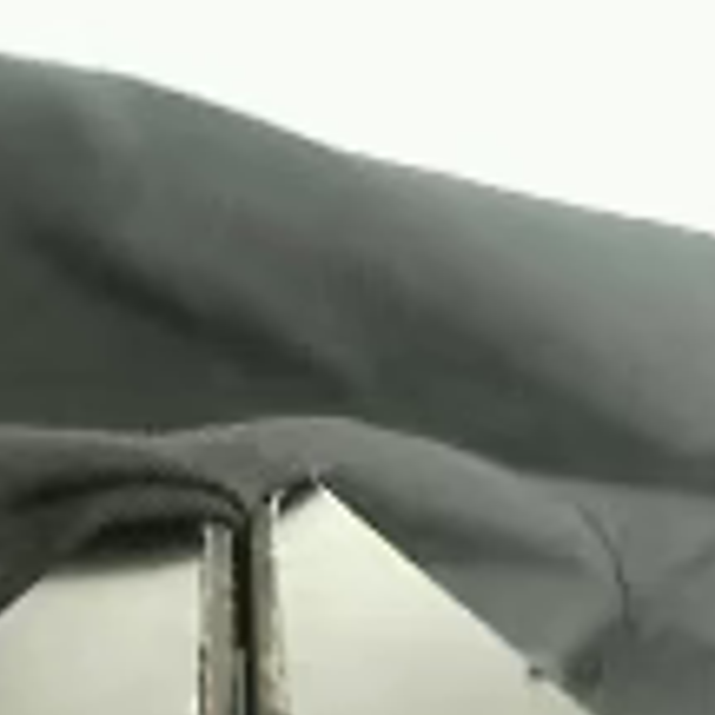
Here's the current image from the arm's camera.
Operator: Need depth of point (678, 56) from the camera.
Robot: 0.365 m
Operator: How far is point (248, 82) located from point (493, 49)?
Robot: 0.065 m
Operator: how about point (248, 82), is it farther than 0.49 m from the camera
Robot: no
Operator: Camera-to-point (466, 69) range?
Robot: 0.317 m
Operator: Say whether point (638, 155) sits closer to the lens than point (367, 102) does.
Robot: no
